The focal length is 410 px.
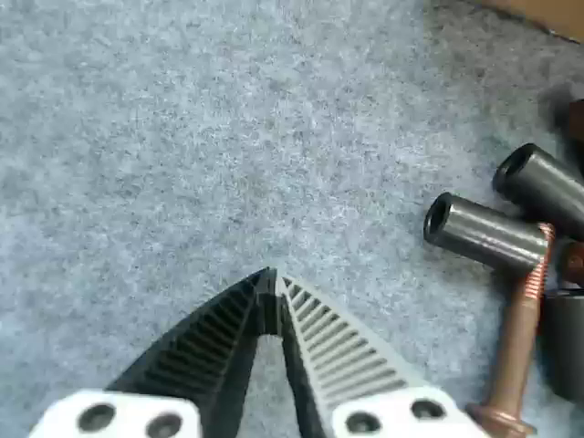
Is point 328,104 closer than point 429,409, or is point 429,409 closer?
point 429,409

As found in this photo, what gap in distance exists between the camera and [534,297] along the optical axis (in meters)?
0.14

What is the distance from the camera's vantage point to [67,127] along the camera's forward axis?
138mm

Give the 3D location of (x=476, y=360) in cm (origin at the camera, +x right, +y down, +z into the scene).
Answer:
(6.4, 4.9, 14.4)

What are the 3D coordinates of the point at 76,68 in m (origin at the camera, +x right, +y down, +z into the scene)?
(-0.073, -0.051, 0.140)

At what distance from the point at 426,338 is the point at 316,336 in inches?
2.62

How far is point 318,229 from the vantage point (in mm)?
143

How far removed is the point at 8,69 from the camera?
5.41 inches

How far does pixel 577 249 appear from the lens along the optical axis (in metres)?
0.14

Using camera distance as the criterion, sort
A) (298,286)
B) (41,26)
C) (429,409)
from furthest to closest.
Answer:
(41,26) > (298,286) > (429,409)

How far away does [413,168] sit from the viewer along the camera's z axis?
0.487 feet

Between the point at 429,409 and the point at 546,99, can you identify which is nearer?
the point at 429,409

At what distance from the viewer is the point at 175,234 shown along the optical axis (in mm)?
138

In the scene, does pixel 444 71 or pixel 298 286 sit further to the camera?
pixel 444 71

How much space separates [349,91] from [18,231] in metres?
0.12

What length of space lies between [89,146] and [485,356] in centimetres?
15.3

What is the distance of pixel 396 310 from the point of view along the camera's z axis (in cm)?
14.3

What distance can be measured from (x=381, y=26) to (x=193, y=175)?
88 millimetres

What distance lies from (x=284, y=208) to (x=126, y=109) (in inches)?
2.49

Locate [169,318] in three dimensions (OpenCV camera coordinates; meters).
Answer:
(-0.040, 0.033, 0.136)

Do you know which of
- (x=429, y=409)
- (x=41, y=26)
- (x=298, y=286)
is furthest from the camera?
(x=41, y=26)

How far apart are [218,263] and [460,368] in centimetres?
9.1

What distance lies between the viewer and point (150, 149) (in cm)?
14.0
